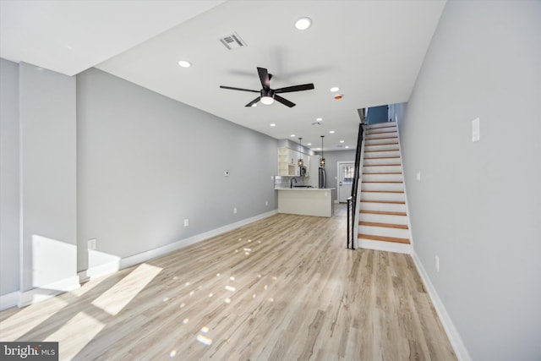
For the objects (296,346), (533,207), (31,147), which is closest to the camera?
(533,207)

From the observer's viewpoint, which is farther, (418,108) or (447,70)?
(418,108)

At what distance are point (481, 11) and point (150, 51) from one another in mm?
2938

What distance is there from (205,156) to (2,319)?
3.33 m

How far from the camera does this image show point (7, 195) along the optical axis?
82.6 inches

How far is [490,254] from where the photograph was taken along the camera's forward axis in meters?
1.09

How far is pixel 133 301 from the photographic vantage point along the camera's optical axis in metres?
2.16

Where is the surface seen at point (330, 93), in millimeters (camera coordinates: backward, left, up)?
(-3635, -1068, 1560)

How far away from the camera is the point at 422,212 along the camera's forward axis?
107 inches

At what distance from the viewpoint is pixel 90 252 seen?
8.80 ft

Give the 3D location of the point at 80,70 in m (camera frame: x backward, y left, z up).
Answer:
(-2.34, 2.19, 1.27)

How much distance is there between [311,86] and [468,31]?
1522 mm

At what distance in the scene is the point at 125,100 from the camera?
3064mm

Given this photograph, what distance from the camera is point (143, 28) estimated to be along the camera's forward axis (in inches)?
70.6

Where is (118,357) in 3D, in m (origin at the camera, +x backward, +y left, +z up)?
(-1.47, 1.10, -1.28)

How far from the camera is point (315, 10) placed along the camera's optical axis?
1830 millimetres

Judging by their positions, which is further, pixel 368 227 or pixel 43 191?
pixel 368 227

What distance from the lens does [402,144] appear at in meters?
4.62

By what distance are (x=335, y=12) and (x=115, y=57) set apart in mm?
2580

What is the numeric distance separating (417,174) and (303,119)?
296cm

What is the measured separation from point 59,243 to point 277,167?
19.7ft

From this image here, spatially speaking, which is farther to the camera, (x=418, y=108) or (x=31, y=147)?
(x=418, y=108)

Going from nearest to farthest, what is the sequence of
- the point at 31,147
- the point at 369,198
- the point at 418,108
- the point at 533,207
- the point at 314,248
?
the point at 533,207 → the point at 31,147 → the point at 418,108 → the point at 314,248 → the point at 369,198
